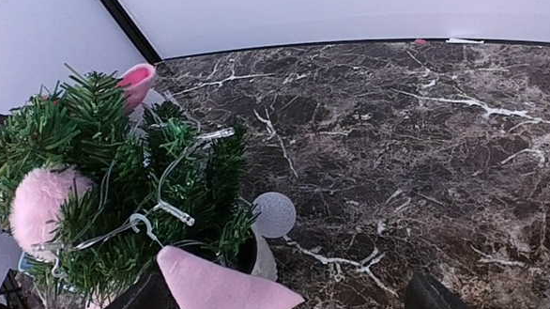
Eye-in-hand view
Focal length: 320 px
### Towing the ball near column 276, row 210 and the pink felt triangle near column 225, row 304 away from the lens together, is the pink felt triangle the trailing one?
yes

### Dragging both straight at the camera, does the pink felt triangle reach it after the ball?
no

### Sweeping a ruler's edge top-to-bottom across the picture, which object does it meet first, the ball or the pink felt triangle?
the ball

